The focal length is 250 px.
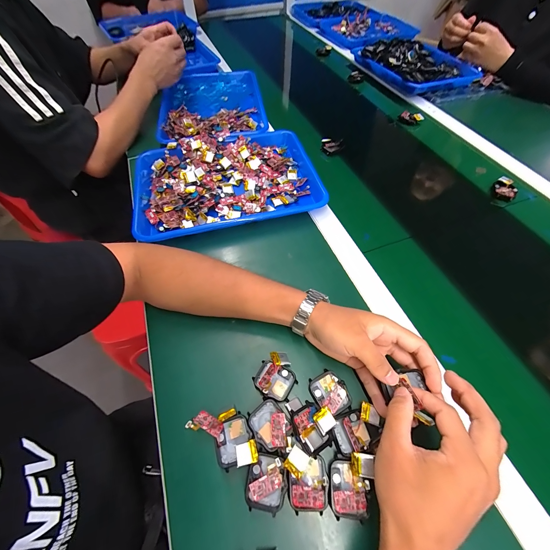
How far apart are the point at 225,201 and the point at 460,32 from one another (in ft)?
2.670

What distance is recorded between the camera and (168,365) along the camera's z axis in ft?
1.011

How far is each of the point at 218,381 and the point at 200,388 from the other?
0.071 feet

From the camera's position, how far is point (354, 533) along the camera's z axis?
231 millimetres

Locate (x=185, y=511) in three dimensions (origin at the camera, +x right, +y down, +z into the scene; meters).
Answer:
(-0.087, 0.229, 0.244)

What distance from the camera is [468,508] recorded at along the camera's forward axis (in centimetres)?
18.1

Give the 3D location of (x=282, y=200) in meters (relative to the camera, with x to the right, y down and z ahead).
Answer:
(0.014, -0.135, 0.455)

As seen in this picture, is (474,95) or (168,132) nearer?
(168,132)

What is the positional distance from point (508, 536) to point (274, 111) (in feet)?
5.207

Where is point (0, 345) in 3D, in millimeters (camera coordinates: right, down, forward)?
(-204, 52, 187)

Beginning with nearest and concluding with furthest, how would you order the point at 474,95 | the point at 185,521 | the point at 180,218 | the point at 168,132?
the point at 185,521
the point at 180,218
the point at 168,132
the point at 474,95

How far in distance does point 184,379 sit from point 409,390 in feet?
0.815

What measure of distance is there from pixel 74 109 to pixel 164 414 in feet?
1.888

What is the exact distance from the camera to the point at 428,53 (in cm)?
74.9

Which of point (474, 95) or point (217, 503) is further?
point (474, 95)

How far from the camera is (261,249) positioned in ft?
1.352

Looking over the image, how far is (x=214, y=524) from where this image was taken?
24.0cm

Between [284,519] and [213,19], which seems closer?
[284,519]

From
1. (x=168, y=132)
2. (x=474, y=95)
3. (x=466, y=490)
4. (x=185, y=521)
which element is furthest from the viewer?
(x=474, y=95)

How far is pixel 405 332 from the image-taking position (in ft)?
0.850

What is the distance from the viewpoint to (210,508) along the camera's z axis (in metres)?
0.246

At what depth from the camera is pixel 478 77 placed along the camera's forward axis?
2.228ft

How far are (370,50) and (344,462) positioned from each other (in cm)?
99.5
